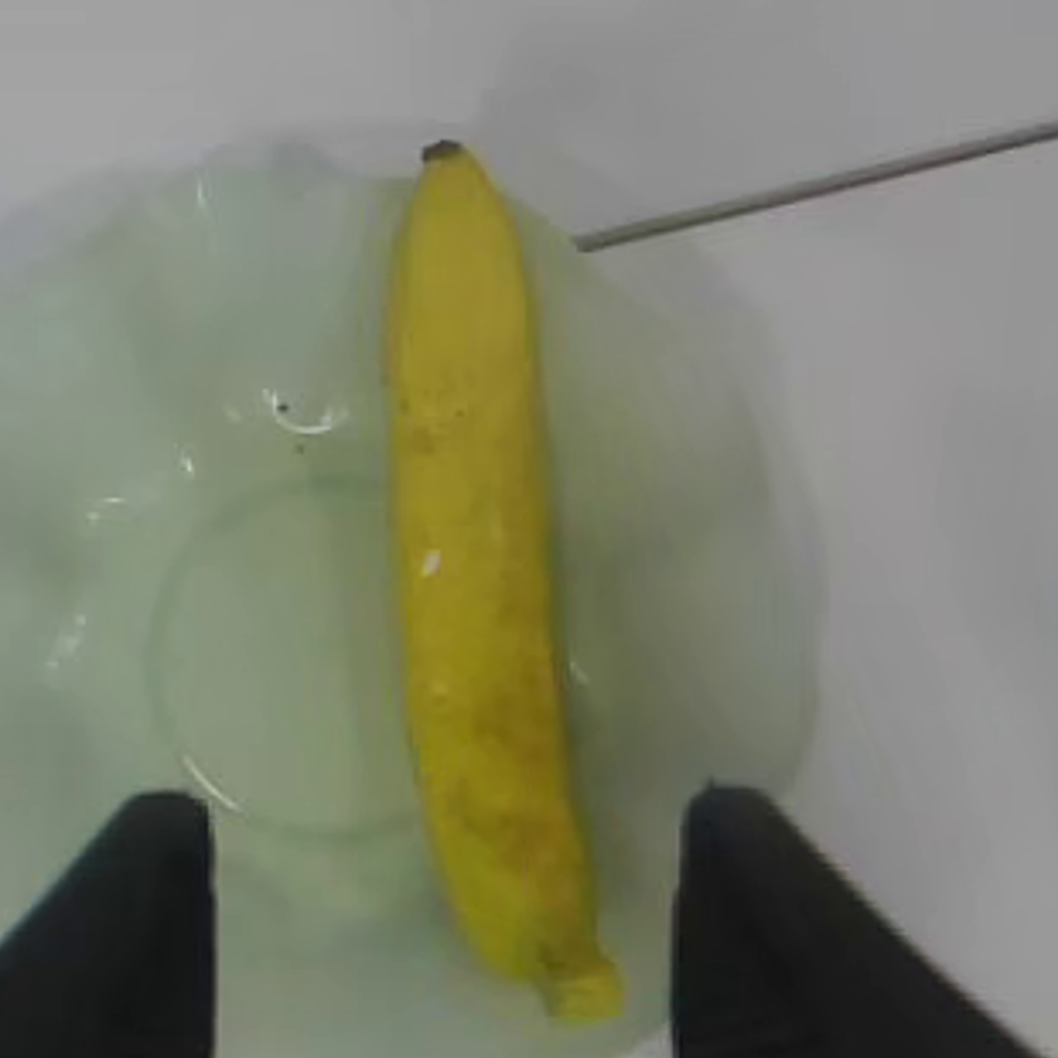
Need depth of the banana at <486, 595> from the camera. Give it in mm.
I'd estimate 388 mm.
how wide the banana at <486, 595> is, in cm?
I'd estimate 4 cm.
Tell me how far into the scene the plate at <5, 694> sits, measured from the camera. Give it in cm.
Roughly 39 cm from the viewpoint.
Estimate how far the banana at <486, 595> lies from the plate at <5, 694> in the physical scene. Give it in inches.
Around 5 in.
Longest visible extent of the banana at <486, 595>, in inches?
Estimated 8 in.
